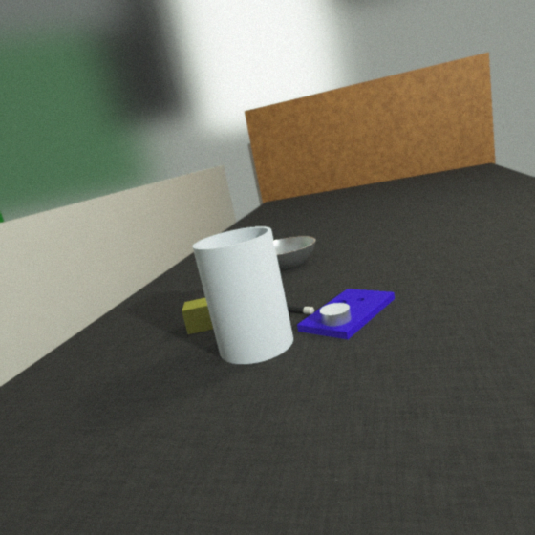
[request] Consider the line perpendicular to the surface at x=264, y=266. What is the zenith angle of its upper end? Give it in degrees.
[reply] About 90°.
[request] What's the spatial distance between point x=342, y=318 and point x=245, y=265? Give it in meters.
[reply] About 0.117 m.
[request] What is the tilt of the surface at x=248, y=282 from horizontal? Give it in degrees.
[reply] About 90°.
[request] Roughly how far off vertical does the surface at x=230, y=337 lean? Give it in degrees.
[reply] About 0°.
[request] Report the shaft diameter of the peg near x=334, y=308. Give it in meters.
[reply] About 0.030 m.
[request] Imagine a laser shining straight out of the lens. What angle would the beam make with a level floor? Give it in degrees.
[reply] About 15°.
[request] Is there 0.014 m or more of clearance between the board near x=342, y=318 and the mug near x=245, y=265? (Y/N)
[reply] N.
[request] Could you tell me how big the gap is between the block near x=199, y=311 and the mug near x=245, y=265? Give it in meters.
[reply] About 0.044 m.
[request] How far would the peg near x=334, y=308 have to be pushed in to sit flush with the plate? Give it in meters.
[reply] About 0.012 m.
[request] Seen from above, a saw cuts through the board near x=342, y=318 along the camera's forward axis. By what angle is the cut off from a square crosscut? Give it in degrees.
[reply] About 49°.
